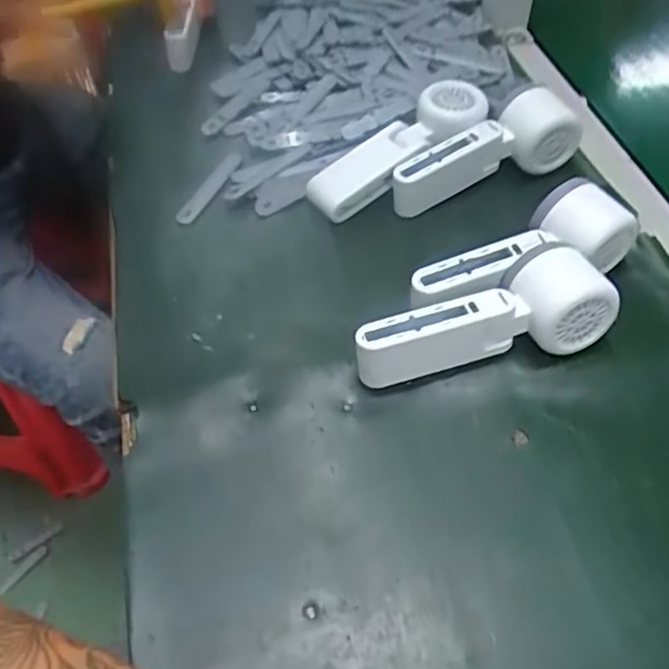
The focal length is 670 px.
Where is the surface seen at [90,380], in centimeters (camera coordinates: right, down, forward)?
(-25.2, 4.7, 68.8)

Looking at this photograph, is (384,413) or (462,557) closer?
(462,557)

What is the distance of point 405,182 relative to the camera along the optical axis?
1.719 feet

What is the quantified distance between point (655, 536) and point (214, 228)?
15.01 inches

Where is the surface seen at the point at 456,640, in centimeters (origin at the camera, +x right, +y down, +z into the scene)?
(6.2, 15.5, 33.8)

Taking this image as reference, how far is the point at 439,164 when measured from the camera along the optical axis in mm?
529

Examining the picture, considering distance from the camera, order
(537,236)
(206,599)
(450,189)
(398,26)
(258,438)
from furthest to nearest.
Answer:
(398,26) > (450,189) > (537,236) > (258,438) > (206,599)

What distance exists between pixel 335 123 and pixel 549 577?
42.8cm

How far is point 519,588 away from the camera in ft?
1.154

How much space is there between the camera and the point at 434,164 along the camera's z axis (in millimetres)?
528

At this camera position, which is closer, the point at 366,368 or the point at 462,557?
the point at 462,557

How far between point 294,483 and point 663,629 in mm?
209

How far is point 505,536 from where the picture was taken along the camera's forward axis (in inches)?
14.60

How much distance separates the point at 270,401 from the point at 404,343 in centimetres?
9.4

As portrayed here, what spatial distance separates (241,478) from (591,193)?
1.015ft

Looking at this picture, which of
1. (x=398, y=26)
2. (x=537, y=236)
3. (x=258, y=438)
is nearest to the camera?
(x=258, y=438)

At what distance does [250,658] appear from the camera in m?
0.339

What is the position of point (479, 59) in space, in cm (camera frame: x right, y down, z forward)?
(14.9, -28.2, 68.6)

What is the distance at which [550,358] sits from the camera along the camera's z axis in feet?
1.450

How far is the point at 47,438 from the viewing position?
1.094 metres

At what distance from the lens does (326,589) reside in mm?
357

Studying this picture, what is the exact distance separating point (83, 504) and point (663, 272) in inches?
39.36

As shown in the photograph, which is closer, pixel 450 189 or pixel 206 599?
pixel 206 599
